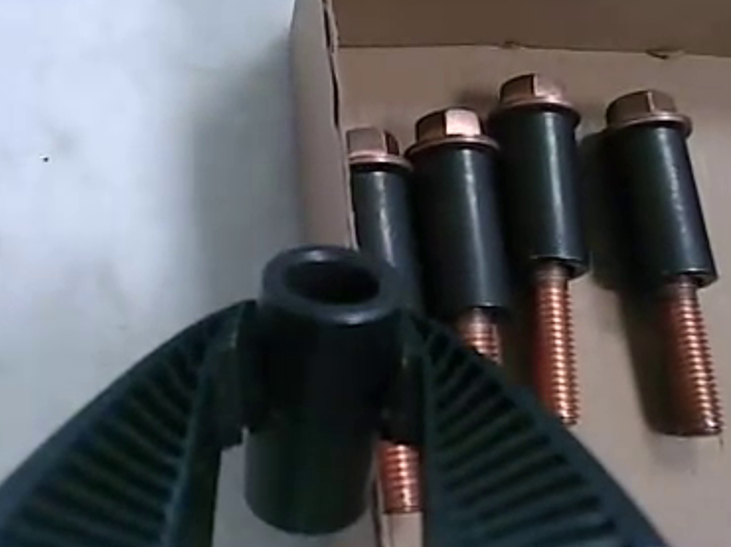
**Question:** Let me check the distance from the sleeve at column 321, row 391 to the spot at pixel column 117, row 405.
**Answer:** 2.9 centimetres

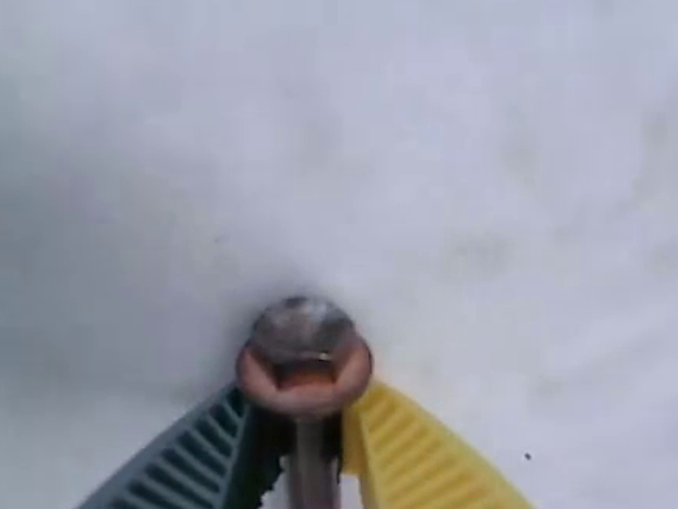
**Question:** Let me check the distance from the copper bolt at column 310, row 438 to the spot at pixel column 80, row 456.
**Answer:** 4.2 centimetres

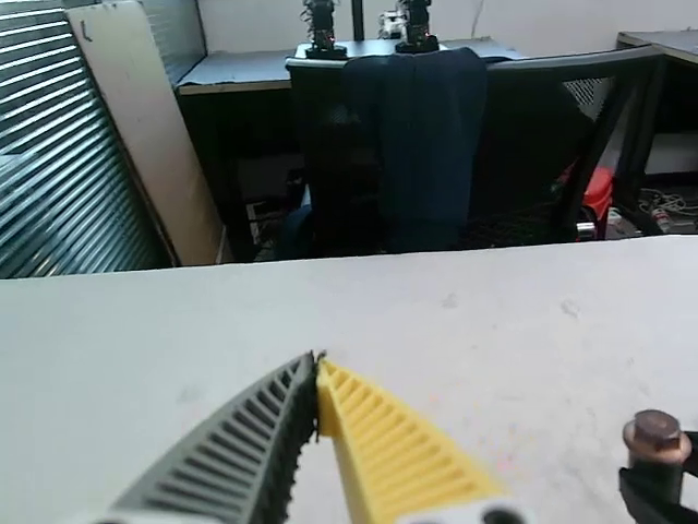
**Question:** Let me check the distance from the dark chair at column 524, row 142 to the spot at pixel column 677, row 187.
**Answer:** 189.9 centimetres

